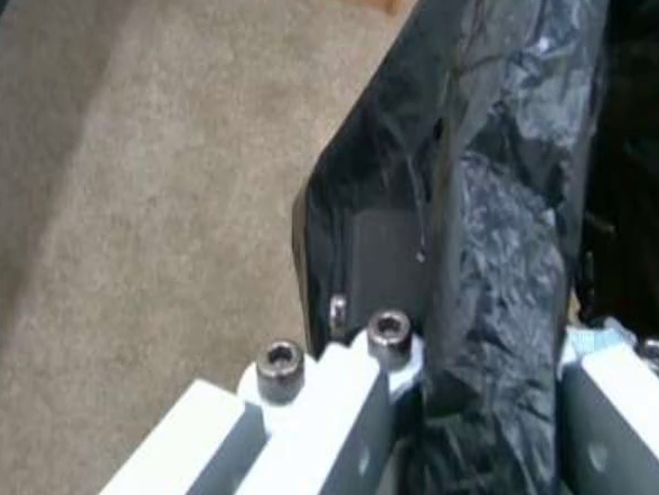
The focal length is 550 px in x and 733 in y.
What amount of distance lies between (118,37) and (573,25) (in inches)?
33.40

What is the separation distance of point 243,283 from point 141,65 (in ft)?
1.012

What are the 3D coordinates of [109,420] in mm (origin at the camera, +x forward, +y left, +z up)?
(611, 230, -135)

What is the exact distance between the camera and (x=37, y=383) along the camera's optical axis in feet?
2.006

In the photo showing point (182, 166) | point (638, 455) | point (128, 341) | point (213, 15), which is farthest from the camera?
point (213, 15)

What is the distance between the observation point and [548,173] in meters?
0.086

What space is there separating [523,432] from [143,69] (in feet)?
2.713

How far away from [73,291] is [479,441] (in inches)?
25.93

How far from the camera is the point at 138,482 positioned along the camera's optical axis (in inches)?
2.98

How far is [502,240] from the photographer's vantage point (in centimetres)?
8.5

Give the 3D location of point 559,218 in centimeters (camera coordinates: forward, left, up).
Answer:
(8.6, -3.8, 0.4)

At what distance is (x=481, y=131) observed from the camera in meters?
0.087

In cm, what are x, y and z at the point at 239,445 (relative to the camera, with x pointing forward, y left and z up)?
(8.4, 1.3, -2.2)

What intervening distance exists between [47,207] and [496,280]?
28.05 inches

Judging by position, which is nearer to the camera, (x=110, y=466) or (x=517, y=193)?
(x=517, y=193)

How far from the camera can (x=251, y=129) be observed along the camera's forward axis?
2.689ft

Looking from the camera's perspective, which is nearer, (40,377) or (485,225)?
(485,225)

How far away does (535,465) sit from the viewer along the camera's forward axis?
0.256 ft

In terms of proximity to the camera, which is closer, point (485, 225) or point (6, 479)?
point (485, 225)

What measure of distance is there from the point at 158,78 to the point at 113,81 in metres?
0.060

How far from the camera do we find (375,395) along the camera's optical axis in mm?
88

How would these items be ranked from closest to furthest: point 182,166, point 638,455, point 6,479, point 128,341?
point 638,455, point 6,479, point 128,341, point 182,166

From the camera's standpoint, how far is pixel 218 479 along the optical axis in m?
0.080
